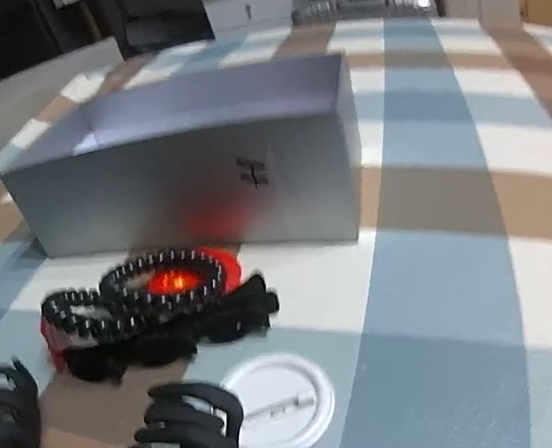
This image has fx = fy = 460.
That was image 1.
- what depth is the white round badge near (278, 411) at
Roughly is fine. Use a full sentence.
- The white round badge near (278, 411) sits 0.14 meters from the camera.
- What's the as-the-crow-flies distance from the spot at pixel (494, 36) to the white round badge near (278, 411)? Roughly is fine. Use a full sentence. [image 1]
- The estimated distance from the white round badge near (278, 411) to the spot at pixel (494, 36) is 0.51 meters.
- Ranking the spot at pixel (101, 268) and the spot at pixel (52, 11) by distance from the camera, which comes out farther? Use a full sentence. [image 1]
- Comparing how far the spot at pixel (101, 268) and the spot at pixel (52, 11) are from the camera, the farther is the spot at pixel (52, 11).
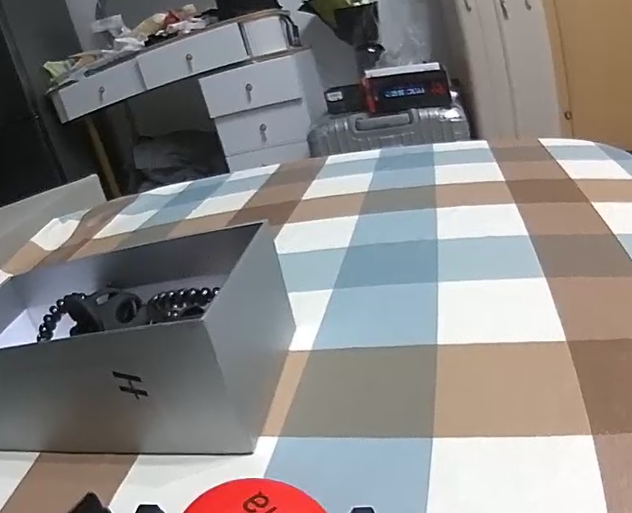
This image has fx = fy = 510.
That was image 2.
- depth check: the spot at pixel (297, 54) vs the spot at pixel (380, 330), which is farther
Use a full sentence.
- Measured from the camera, the farther of the spot at pixel (297, 54) and the spot at pixel (380, 330) is the spot at pixel (297, 54).
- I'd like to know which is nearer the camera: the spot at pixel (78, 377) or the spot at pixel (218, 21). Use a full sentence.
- When the spot at pixel (78, 377) and the spot at pixel (218, 21) are compared by distance to the camera, the closer is the spot at pixel (78, 377).
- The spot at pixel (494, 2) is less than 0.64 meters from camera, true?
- no
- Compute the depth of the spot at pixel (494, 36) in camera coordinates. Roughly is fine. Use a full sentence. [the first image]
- The spot at pixel (494, 36) has a depth from the camera of 0.47 meters.
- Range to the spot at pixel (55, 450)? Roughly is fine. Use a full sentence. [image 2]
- Seen from the camera, the spot at pixel (55, 450) lies at a depth of 0.22 meters.
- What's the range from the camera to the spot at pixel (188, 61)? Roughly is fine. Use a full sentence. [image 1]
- The camera is separated from the spot at pixel (188, 61) by 0.58 meters.
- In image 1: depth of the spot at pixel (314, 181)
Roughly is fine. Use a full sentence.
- The camera sees the spot at pixel (314, 181) at a depth of 0.19 meters.
